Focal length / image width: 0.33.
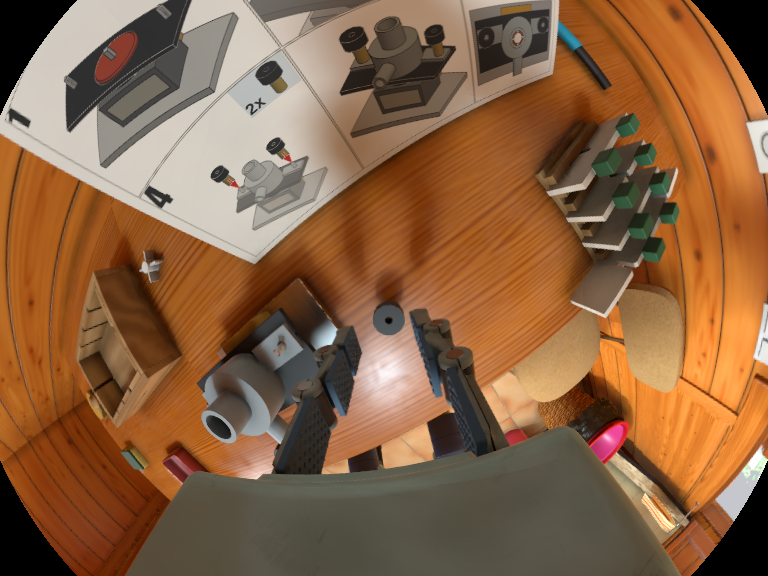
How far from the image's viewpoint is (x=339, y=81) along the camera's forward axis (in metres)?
0.129

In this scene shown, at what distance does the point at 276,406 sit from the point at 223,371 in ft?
0.161

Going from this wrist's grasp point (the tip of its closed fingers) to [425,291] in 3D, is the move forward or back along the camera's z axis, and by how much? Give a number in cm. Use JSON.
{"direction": "forward", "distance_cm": 7.8}

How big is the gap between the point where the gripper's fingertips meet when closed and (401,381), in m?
0.119

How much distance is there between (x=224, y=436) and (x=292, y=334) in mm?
96

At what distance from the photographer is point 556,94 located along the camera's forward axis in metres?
0.194

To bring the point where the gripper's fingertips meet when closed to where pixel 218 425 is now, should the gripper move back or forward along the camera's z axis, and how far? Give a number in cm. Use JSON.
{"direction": "back", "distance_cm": 2.5}

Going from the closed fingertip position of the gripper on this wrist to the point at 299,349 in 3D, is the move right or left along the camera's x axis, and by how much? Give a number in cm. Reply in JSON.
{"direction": "left", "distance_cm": 6.3}

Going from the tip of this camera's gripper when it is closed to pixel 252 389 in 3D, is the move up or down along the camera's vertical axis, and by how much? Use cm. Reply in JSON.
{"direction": "down", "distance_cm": 3.4}

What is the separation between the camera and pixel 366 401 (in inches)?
10.65

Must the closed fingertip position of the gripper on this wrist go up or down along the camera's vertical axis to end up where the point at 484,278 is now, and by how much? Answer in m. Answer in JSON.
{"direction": "up", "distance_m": 0.048}

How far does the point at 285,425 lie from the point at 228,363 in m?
0.069

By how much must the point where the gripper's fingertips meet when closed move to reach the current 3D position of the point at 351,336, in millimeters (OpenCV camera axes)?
(-23, -5, 5)

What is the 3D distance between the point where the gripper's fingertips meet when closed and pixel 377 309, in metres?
0.048

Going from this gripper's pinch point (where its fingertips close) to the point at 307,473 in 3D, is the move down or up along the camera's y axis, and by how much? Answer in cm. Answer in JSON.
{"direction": "down", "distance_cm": 3.0}

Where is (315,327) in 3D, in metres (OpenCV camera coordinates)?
(-0.067, 0.039, 0.242)

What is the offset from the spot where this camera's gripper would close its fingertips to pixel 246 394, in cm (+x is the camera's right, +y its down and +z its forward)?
(-10.0, 3.9, -1.2)

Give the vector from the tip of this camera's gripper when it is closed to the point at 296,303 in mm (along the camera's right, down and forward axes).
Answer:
(-86, -23, 71)

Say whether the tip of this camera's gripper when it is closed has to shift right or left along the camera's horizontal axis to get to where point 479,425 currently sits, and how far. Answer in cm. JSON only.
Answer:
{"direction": "right", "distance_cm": 2.8}

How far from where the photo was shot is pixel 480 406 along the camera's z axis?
2.84 inches
